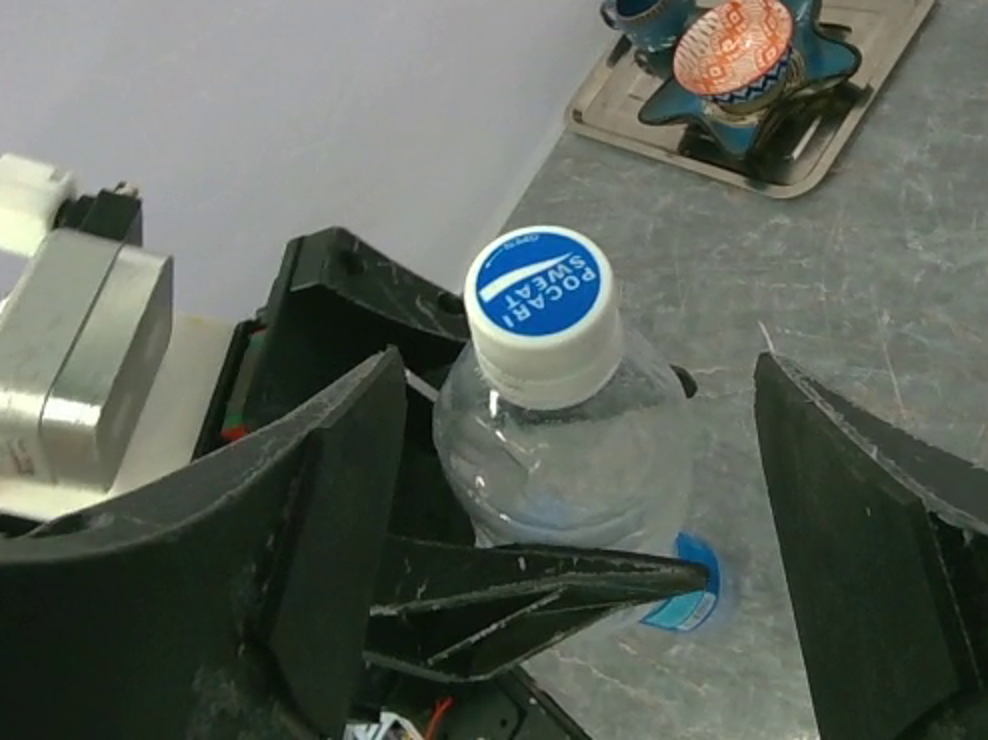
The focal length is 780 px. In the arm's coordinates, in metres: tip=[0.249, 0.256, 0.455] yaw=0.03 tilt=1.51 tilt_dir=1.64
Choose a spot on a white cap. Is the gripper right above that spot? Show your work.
White cap: at (543, 309)
Spot straight below the gripper: (580, 370)
Gap right in the picture ≈ -0.004 m
Gap up in the picture ≈ 0.010 m
Picture right, in the arm's axes = (cos(yaw), sin(yaw)) = (cos(0.03), sin(0.03)) = (1.000, 0.030)
Picture up, in the arm's axes = (-sin(yaw), cos(yaw)) = (-0.030, 1.000)
Move = gap right × picture right + gap up × picture up = -0.004 × (1.000, 0.030) + 0.010 × (-0.030, 1.000) = (-0.004, 0.010) m
Goal = tip + move = (0.249, 0.256) + (-0.004, 0.010) = (0.245, 0.266) m
Length of the move = √((-0.004)² + 0.010²) = 0.011 m
Lined up (within 0.02 m)? 0.011 < 0.02, so yes
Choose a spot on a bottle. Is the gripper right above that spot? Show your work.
Bottle: at (561, 411)
Spot straight below the gripper: (580, 370)
Gap right in the picture ≈ -0.018 m
Gap up in the picture ≈ 0.004 m
Picture right, in the arm's axes = (cos(yaw), sin(yaw)) = (cos(0.03), sin(0.03)) = (1.000, 0.030)
Picture up, in the arm's axes = (-sin(yaw), cos(yaw)) = (-0.030, 1.000)
Move = gap right × picture right + gap up × picture up = -0.018 × (1.000, 0.030) + 0.004 × (-0.030, 1.000) = (-0.018, 0.003) m
Goal = tip + move = (0.249, 0.256) + (-0.018, 0.003) = (0.231, 0.259) m
Length of the move = √((-0.018)² + 0.003²) = 0.018 m
Lined up (within 0.02 m)? 0.018 < 0.02, so yes
